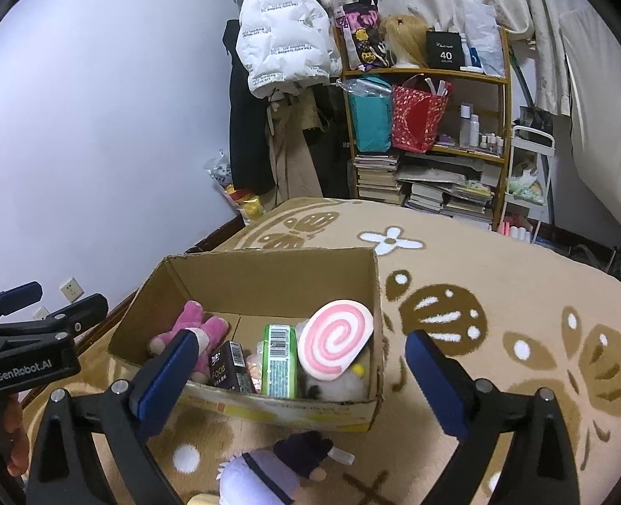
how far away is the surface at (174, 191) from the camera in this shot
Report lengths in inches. 41.0 inches
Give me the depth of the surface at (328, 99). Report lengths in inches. 42.8 inches
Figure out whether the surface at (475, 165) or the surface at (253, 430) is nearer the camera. The surface at (253, 430)
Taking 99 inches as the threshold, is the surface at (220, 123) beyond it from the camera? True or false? False
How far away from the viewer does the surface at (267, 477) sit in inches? 5.3 inches
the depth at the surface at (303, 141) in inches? 41.9 inches
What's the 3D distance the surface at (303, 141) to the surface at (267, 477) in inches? 44.8 inches
